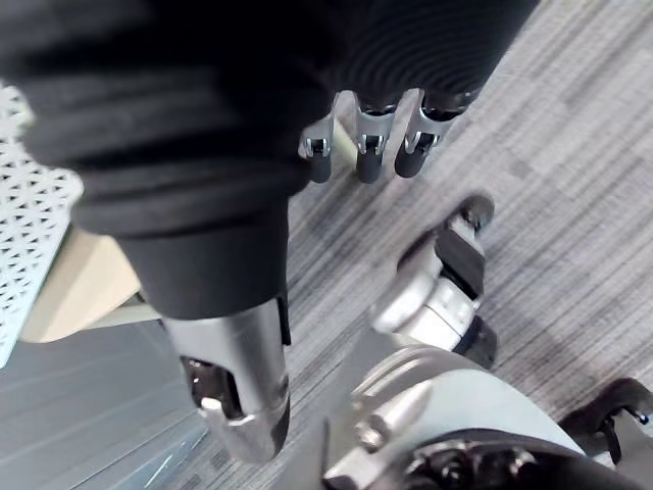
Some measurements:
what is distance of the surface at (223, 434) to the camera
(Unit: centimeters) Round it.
approx. 9 centimetres
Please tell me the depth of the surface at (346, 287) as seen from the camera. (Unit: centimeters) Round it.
approx. 68 centimetres
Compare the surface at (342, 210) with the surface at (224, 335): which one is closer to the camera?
the surface at (224, 335)
